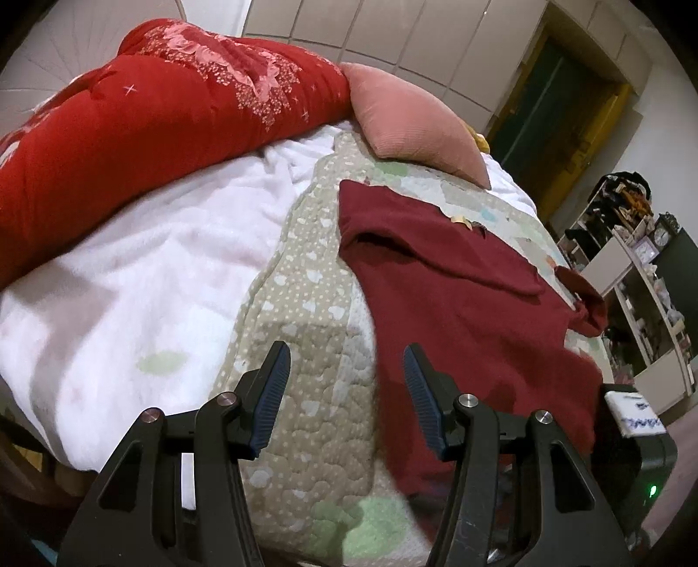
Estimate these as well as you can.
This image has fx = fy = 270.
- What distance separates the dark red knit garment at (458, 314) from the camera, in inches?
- 11.4 in
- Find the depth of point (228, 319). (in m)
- 0.209 m
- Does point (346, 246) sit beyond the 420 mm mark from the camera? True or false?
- false
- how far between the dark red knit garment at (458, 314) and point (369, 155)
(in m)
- 0.397 m
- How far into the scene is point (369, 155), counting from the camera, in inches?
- 20.7 in
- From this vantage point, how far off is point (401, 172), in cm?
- 50.7 cm
